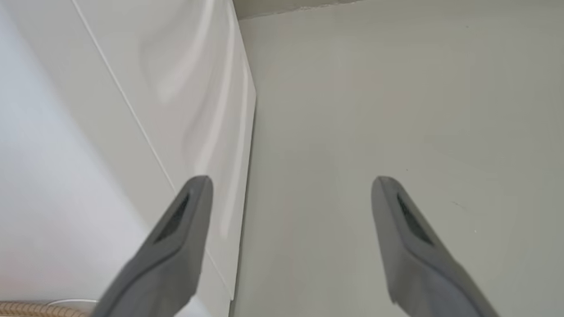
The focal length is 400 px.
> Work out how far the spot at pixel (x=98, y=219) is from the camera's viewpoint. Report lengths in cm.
Roughly 25.8 centimetres.
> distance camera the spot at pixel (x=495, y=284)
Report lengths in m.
Roughly 0.420 metres.
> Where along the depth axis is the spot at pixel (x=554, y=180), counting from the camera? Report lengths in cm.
Roughly 48.8 centimetres.
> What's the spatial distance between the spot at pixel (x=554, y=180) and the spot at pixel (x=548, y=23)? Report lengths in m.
Roughly 0.370 metres.
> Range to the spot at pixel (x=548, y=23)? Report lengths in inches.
Roughly 27.4 inches.
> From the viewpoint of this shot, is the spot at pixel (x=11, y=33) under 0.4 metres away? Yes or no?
Yes.
